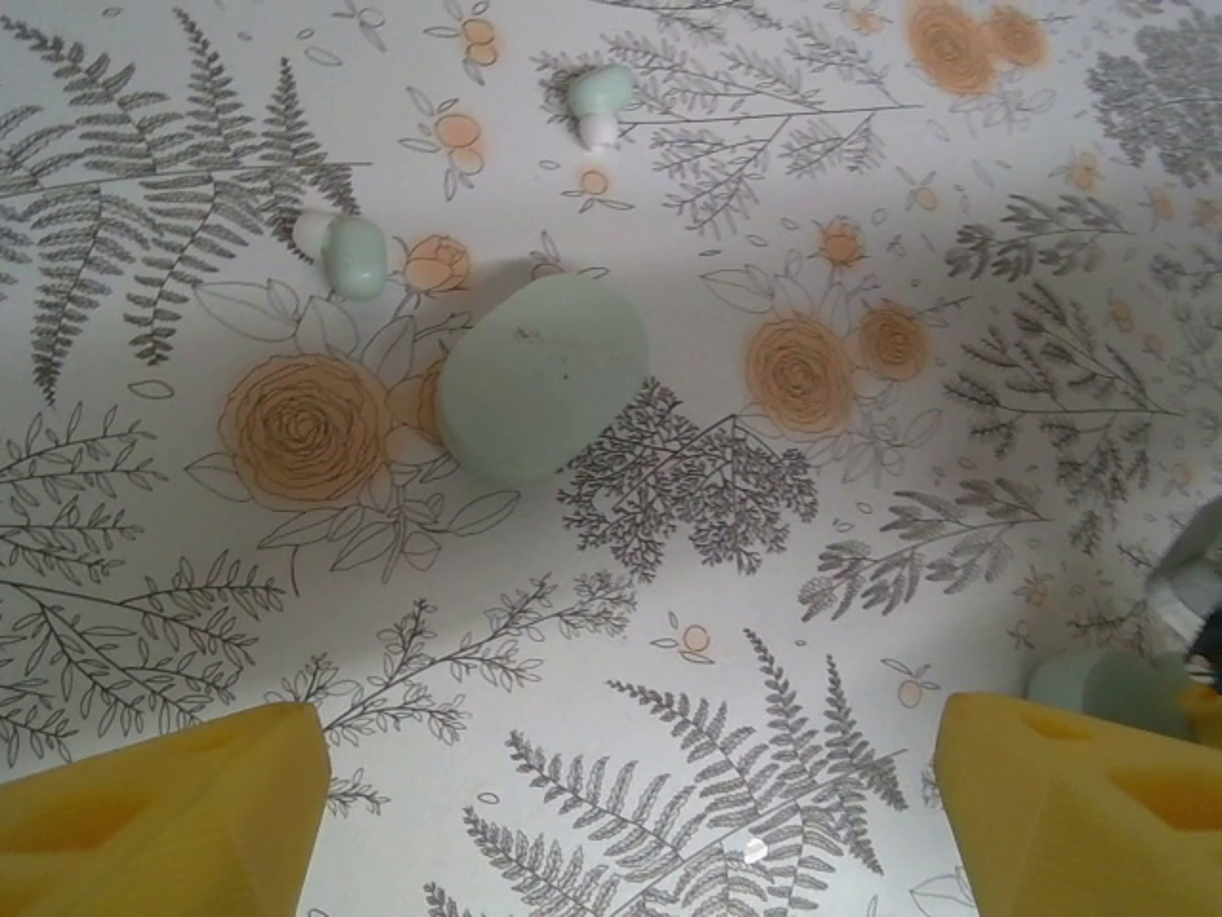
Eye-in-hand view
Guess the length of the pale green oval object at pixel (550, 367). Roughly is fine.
6 centimetres.
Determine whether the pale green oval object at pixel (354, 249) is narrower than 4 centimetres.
Yes.
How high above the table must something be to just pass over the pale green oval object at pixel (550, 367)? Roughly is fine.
3 centimetres.
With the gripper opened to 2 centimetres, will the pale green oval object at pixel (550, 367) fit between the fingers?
No.
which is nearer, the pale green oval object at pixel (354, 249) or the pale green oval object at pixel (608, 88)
The pale green oval object at pixel (354, 249).
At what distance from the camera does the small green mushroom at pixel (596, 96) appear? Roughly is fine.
23 centimetres.
